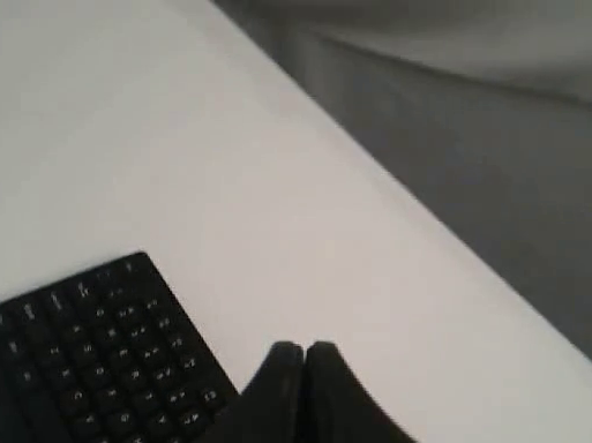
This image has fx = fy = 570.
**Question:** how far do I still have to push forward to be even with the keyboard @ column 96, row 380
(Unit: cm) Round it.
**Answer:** 23 cm.

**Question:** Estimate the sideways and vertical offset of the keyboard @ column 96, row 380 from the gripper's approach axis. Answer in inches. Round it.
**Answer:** Left: 5 in, then down: 6 in.

